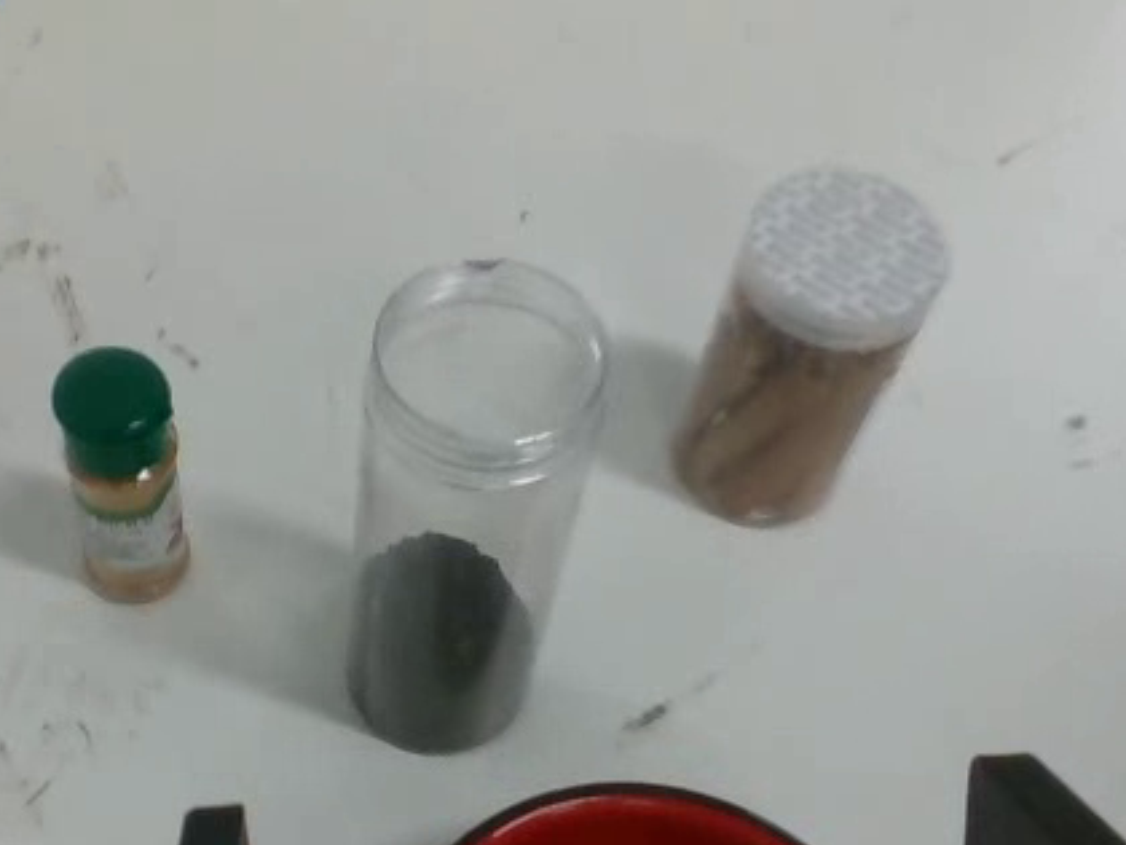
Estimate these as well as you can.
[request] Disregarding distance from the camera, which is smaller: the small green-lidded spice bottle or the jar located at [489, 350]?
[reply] small green-lidded spice bottle
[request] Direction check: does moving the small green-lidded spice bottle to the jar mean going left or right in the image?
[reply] right
